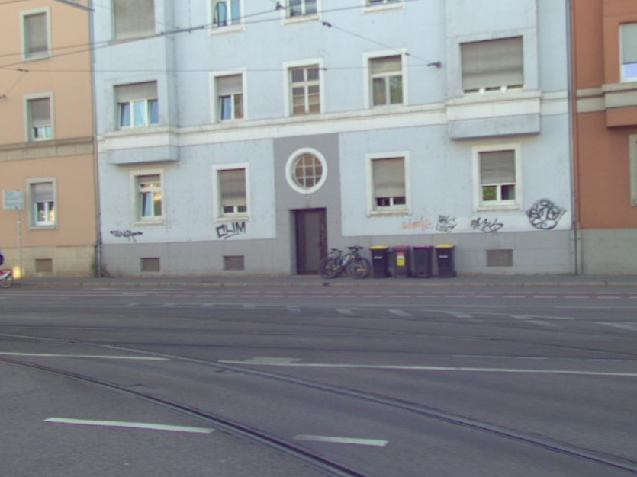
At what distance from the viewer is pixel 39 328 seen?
1338 cm

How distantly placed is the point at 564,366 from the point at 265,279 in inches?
787

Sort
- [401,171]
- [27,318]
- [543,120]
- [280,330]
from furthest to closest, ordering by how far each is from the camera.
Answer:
1. [401,171]
2. [543,120]
3. [27,318]
4. [280,330]

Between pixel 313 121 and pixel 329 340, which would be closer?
pixel 329 340

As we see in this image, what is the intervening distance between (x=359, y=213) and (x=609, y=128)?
8400mm

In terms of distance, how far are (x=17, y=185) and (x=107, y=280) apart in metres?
5.85

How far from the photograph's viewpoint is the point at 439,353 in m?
9.22

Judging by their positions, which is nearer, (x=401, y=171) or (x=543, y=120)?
(x=543, y=120)

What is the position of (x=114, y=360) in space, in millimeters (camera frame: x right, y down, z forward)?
(-2509, 1464, 9382)

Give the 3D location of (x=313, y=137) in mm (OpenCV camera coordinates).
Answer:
(-182, -3437, 26656)

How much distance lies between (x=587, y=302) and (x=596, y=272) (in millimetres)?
7550

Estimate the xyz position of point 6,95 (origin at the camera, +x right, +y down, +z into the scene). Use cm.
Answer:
(-1299, -579, 3178)

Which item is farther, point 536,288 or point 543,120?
point 543,120

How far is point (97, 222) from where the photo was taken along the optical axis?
3017 centimetres

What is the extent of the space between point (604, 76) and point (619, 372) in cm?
1759

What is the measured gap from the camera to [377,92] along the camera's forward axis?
26.2m

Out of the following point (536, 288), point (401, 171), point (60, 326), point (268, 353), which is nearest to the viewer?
point (268, 353)

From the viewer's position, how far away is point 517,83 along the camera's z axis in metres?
23.6

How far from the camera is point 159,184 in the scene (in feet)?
96.3

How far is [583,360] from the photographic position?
847 centimetres

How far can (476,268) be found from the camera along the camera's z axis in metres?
24.6

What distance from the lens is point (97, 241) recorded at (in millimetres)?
30197

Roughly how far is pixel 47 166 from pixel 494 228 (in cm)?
1812
